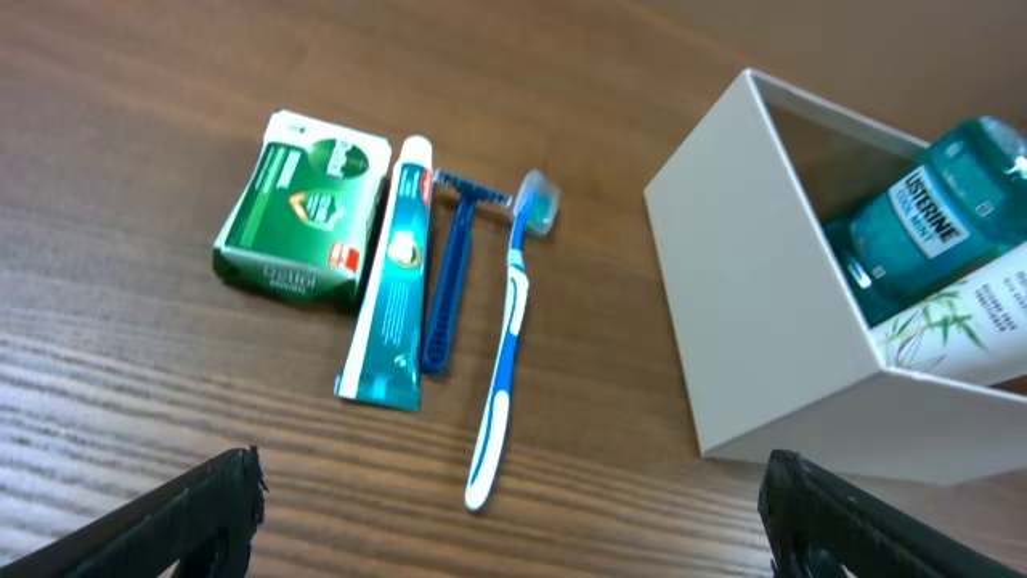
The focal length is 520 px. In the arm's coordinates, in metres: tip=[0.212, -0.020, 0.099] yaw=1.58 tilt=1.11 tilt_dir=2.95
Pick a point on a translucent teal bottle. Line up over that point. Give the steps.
Translucent teal bottle: pixel (947, 219)
Going straight down, the gripper lands at: (392, 562)
Gap right in the image: about 0.277 m
Gap up in the image: about 0.179 m
Image right, in the arm's axes = (cos(yaw), sin(yaw)) = (cos(1.58), sin(1.58)) = (-0.009, 1.000)
Image up, in the arm's axes = (-sin(yaw), cos(yaw)) = (-1.000, -0.009)
Move = gap right * image right + gap up * image up = 0.277 * (-0.009, 1.000) + 0.179 * (-1.000, -0.009) = (-0.181, 0.275) m
Target = tip + move = (0.212, -0.020) + (-0.181, 0.275) = (0.031, 0.255) m
Length of the move = sqrt((-0.181)^2 + 0.275^2) = 0.329 m
Lined up to begin with (within 0.02 m)? 0.329 >= 0.02, so no
